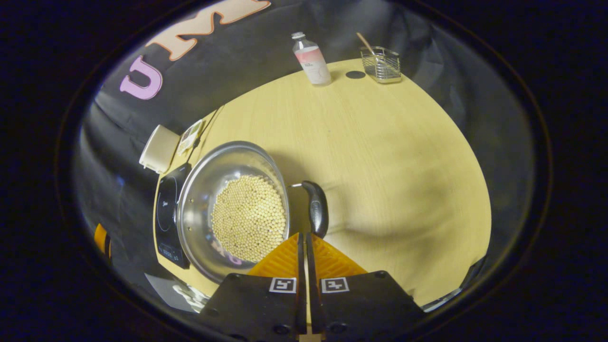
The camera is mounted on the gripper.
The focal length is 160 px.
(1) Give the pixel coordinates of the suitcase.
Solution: suitcase not found
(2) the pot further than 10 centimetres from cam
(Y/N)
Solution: Y
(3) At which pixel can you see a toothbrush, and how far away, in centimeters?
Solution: not in this picture
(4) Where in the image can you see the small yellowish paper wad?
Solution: not in the image
